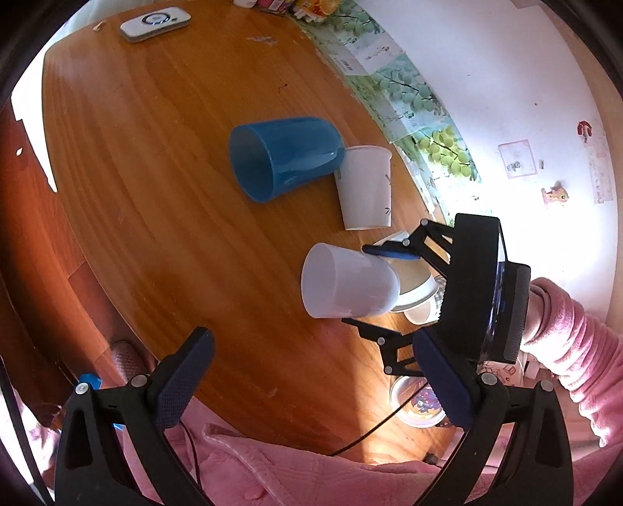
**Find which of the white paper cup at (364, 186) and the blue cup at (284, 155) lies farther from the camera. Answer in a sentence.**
Given the white paper cup at (364, 186) and the blue cup at (284, 155), the farther one from the lens is the white paper cup.

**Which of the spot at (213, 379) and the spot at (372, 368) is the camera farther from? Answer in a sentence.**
When the spot at (213, 379) and the spot at (372, 368) are compared by camera distance, the farther is the spot at (372, 368).

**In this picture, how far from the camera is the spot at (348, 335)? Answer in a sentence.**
The spot at (348, 335) is at a depth of 0.264 m.

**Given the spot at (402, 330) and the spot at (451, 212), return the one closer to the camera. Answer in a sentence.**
Looking at the spot at (402, 330) and the spot at (451, 212), the camera sits closer to the spot at (402, 330).

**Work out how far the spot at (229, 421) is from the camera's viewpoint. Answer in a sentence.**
The camera is separated from the spot at (229, 421) by 0.175 m.

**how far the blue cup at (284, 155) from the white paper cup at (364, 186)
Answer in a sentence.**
The vector from the blue cup at (284, 155) to the white paper cup at (364, 186) has a length of 0.097 m.

